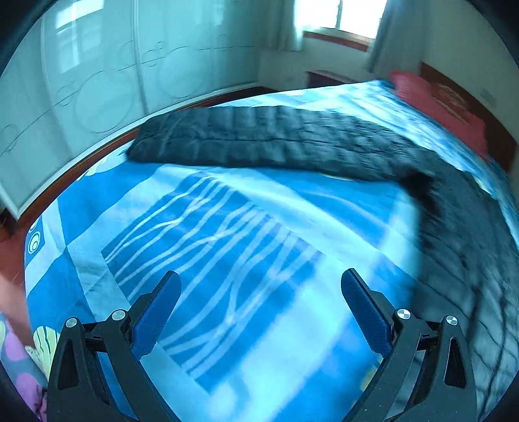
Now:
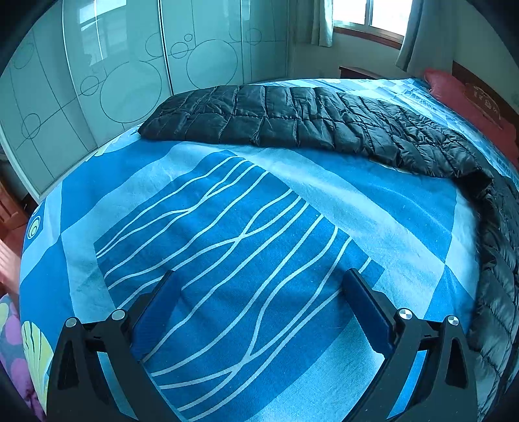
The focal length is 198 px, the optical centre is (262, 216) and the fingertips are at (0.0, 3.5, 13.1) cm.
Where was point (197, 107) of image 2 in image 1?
[174, 132]
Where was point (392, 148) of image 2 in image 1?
[335, 161]
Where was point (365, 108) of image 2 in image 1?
[318, 123]
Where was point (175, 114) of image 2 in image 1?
[156, 138]
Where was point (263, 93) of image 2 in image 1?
[231, 115]
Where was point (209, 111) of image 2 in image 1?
[185, 136]
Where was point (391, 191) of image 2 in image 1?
[332, 197]
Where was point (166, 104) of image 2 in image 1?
[147, 127]
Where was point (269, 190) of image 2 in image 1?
[237, 203]
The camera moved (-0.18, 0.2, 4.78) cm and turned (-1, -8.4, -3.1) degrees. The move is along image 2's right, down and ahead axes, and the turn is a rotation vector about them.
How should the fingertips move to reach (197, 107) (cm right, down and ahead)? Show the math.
Match in image 1: (174, 132)
Lens distortion: too large to triangulate
Estimated depth ≈ 19.7 cm
Right of the camera ≈ -7.6 cm
Down from the camera ≈ -12.7 cm
From the fingertips = (right, down, depth) - fingertips = (-7.6, -12.7, 19.7) - (0.0, 3.5, 13.1) = (-7.6, -16.2, 6.6) cm
Would the fingertips close on that exact spot? no
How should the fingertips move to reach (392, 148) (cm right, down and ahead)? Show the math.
Match in image 1: (335, 161)
Lens distortion: too large to triangulate
Estimated depth ≈ 15.6 cm
Right of the camera ≈ 12.9 cm
Down from the camera ≈ -6.7 cm
From the fingertips = (right, down, depth) - fingertips = (12.9, -6.7, 15.6) - (0.0, 3.5, 13.1) = (12.9, -10.2, 2.5) cm
Would the fingertips close on that exact spot? no
